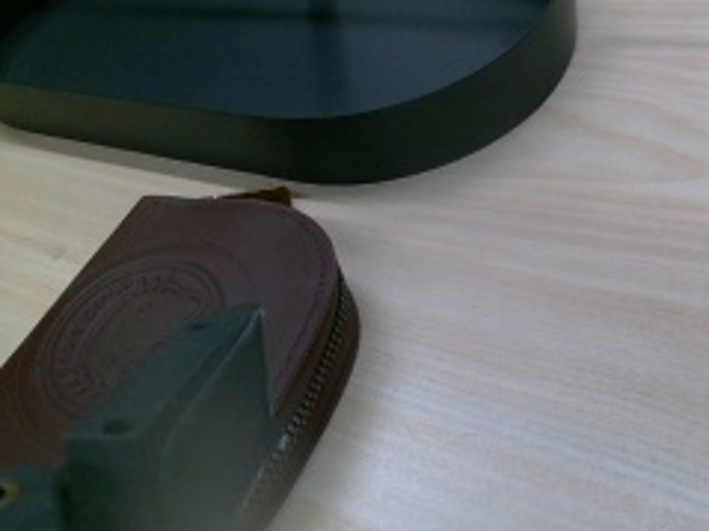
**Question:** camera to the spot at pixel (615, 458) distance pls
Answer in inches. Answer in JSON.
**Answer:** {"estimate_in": 5.6}

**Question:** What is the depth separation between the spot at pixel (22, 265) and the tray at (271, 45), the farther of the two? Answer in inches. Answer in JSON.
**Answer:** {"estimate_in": 1.6}

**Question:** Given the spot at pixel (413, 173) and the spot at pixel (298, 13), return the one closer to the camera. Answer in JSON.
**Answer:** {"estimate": "spot at pixel (413, 173)"}

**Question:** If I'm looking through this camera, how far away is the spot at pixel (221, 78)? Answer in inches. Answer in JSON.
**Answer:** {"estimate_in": 11.3}

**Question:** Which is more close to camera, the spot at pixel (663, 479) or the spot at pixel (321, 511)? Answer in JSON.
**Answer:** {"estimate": "spot at pixel (663, 479)"}

